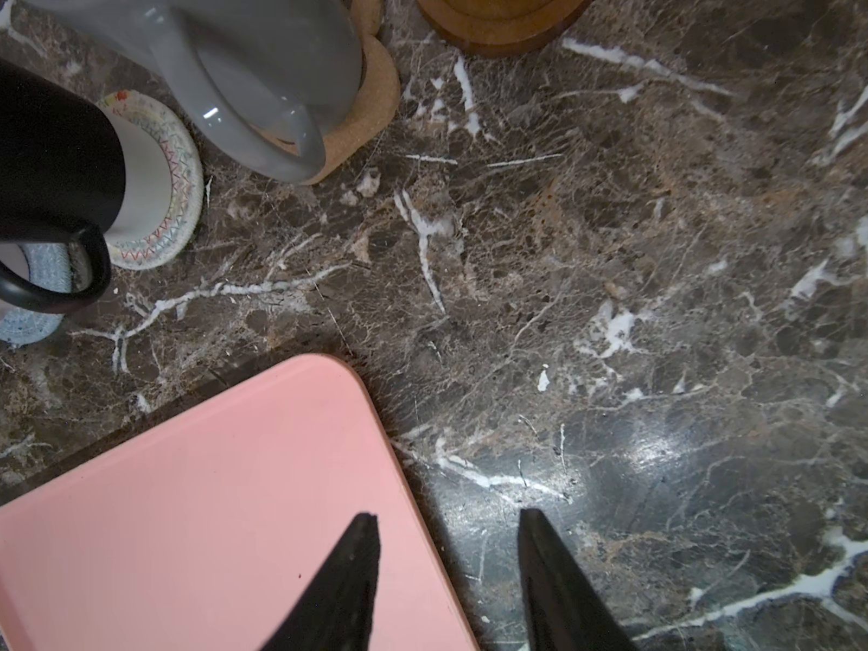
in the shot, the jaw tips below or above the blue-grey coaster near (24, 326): below
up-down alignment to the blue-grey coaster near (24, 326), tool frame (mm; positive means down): 36
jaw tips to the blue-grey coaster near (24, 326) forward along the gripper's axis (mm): 182
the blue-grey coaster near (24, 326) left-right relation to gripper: left
